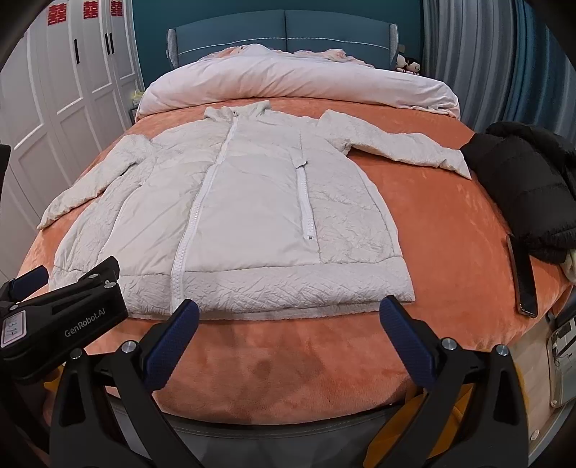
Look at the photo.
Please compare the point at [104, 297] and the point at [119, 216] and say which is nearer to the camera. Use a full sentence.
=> Out of the point at [104, 297] and the point at [119, 216], closest to the camera is the point at [104, 297].
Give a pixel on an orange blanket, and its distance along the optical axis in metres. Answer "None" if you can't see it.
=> [449, 234], 0.26 metres
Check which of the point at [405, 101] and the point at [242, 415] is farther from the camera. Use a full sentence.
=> Of the point at [405, 101] and the point at [242, 415], the more remote from the camera is the point at [405, 101].
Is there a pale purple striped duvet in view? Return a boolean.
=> False
